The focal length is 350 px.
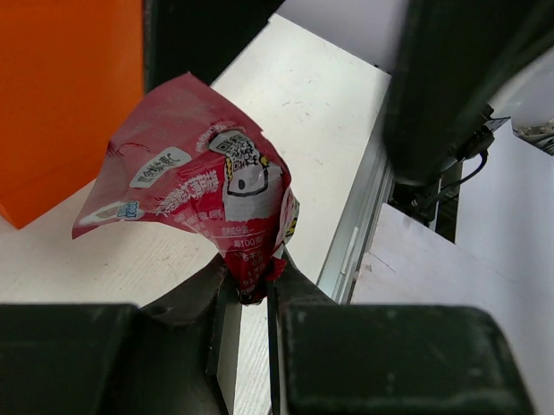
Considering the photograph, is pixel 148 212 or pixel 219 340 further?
pixel 148 212

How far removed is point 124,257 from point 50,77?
0.175 meters

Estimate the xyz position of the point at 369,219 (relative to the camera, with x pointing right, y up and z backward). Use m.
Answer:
(0.124, -0.017, -0.473)

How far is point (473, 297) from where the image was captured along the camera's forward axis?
1.504 ft

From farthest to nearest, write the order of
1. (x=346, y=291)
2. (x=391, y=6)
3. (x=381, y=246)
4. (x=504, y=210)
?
1. (x=391, y=6)
2. (x=504, y=210)
3. (x=381, y=246)
4. (x=346, y=291)

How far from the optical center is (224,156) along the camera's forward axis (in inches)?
4.37

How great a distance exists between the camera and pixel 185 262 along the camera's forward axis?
1.188 ft

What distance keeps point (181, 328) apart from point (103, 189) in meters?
0.099

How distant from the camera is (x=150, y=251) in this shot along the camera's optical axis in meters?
0.357

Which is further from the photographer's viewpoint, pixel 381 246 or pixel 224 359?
pixel 381 246

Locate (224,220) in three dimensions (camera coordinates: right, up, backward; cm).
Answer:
(-1.7, -0.4, -11.2)

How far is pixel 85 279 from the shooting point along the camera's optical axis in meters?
0.323

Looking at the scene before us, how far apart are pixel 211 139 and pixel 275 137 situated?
15.54 inches

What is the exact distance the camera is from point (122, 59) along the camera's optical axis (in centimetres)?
29.4

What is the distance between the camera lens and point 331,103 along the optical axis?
1.914 ft

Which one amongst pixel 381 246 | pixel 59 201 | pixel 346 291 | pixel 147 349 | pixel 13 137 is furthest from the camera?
pixel 381 246

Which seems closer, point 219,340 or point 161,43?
point 219,340

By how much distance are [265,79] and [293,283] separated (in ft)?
1.709

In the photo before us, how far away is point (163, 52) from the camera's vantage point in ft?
0.354

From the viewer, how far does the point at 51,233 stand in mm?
336

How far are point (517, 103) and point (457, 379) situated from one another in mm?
485

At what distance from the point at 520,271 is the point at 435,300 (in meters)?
0.180

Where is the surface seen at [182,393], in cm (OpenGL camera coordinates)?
(-1.6, -3.2, -6.0)
